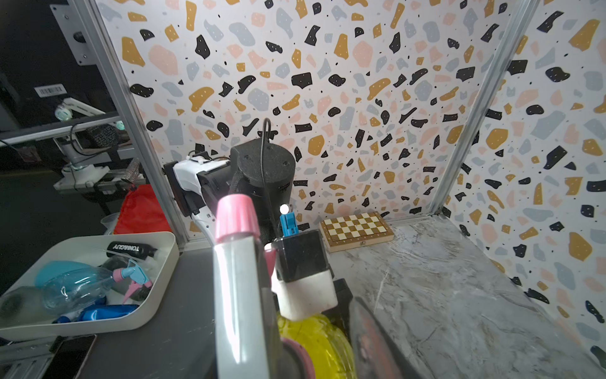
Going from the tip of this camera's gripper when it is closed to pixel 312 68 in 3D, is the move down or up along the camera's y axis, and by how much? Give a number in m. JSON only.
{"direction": "up", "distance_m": 0.350}

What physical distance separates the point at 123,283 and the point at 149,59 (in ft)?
1.700

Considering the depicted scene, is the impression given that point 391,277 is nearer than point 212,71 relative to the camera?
No

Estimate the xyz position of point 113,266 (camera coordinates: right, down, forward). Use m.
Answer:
(-0.482, 0.190, 0.552)

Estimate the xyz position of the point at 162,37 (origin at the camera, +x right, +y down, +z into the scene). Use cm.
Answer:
(-30.4, -31.4, 47.3)

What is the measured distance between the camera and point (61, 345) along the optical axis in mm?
497

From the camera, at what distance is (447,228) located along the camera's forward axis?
815 mm

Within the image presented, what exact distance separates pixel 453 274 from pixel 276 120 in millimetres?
700

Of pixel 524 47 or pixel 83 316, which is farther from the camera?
pixel 524 47

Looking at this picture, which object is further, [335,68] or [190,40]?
[335,68]

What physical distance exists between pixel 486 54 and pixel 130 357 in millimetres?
1188

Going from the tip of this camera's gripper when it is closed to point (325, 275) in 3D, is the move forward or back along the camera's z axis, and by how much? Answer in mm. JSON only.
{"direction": "forward", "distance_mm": 37}

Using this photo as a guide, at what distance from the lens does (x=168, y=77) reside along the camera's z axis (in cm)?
51.5

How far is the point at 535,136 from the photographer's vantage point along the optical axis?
0.574 meters

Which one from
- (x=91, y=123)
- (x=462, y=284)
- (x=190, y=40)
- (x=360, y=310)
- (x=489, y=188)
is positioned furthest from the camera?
(x=489, y=188)

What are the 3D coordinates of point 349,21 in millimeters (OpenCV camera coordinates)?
(127, -389, 531)

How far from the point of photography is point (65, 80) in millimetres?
533

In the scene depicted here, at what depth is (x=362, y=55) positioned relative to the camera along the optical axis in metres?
0.574

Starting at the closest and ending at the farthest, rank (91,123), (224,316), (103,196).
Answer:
(224,316) < (91,123) < (103,196)

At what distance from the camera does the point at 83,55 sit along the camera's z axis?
53.2 cm

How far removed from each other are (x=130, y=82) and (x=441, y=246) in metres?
1.024

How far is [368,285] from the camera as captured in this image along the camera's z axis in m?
0.629

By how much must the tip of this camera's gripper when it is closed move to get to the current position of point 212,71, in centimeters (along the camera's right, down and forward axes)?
(-21.4, -32.1, 43.4)

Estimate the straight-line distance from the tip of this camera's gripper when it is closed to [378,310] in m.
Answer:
0.584

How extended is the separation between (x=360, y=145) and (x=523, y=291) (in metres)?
0.618

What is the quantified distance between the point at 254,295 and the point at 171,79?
1.997ft

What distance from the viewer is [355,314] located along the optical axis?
0.084 meters
